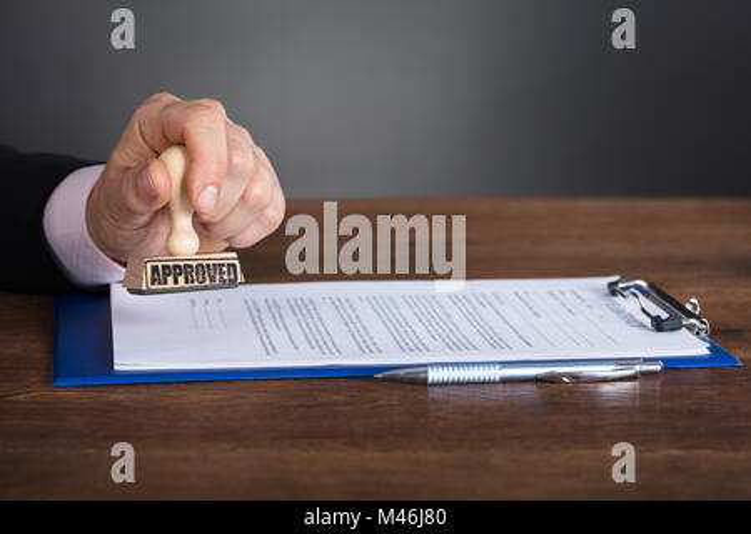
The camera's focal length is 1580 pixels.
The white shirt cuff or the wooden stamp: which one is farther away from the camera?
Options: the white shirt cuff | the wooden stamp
the white shirt cuff

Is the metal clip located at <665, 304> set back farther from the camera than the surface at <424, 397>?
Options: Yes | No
Yes

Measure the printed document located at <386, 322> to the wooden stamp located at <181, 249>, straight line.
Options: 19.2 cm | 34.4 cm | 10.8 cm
10.8 cm

